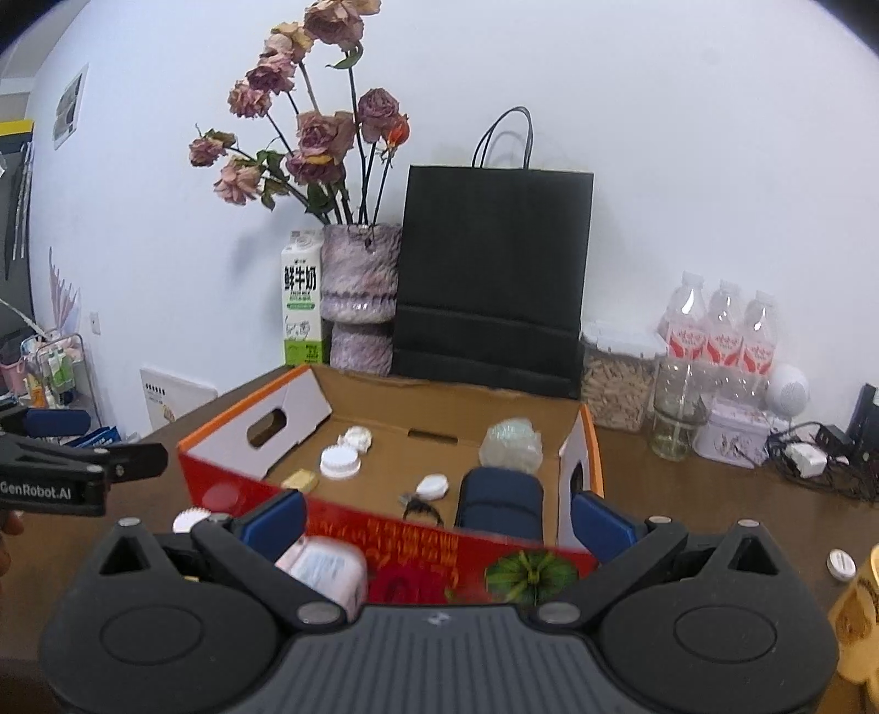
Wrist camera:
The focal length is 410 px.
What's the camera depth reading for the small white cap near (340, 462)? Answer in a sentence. In this image, the depth of the small white cap near (340, 462) is roughly 15.4 inches.
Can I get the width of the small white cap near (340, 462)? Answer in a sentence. The small white cap near (340, 462) is approximately 1.6 inches in width.
